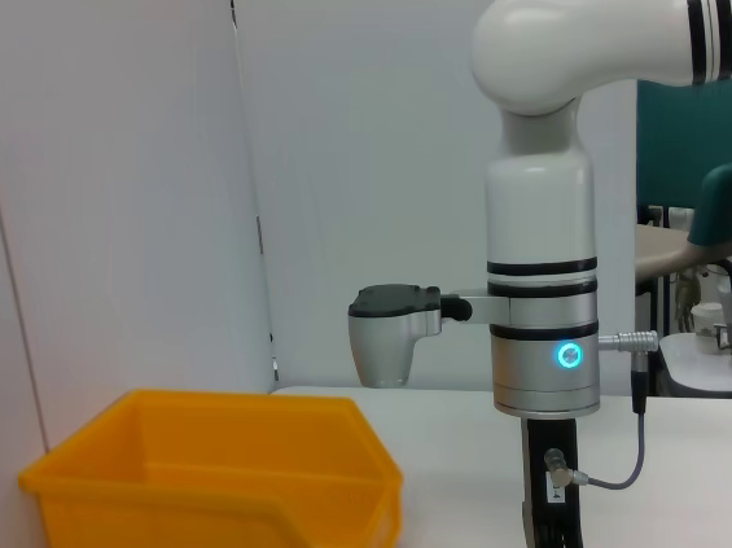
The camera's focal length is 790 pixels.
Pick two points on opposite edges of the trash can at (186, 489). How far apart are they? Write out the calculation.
True span ≈ 25.3 cm
Opposite edges: (21, 489), (400, 489)
Span in the image = 400 - 21 = 379 px
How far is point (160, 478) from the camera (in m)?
0.618
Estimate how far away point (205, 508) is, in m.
0.468
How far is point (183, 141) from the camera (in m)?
0.715
